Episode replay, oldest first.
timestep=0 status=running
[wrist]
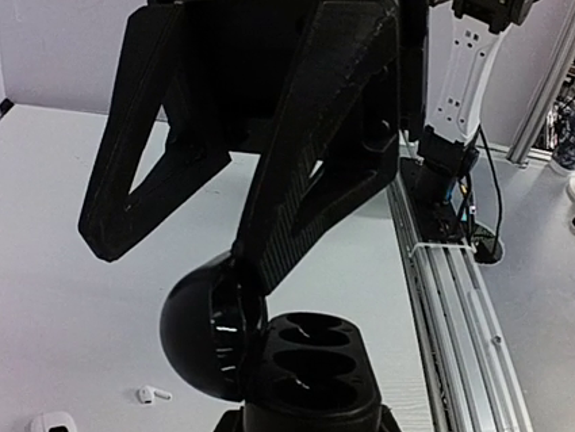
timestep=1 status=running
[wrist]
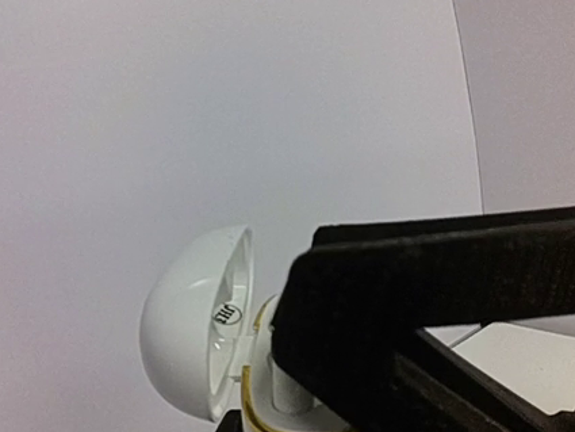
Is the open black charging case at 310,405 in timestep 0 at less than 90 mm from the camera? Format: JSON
{"value": true}
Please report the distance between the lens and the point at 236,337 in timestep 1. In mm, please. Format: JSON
{"value_mm": 86}
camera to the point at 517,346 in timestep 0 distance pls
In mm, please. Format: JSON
{"value_mm": 533}
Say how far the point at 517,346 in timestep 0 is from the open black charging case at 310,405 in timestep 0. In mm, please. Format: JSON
{"value_mm": 567}
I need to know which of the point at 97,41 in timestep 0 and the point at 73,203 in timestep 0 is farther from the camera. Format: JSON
{"value": "point at 97,41 in timestep 0"}
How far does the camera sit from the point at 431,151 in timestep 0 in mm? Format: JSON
{"value_mm": 651}
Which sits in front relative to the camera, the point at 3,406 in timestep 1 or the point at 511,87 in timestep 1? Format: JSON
{"value": "point at 3,406 in timestep 1"}
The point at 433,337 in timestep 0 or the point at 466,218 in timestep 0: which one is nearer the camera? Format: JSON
{"value": "point at 433,337 in timestep 0"}
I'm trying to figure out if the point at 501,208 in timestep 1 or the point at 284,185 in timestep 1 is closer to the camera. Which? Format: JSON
{"value": "point at 284,185 in timestep 1"}
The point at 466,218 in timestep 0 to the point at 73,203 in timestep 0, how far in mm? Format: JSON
{"value_mm": 595}
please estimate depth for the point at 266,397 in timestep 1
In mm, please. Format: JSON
{"value_mm": 68}
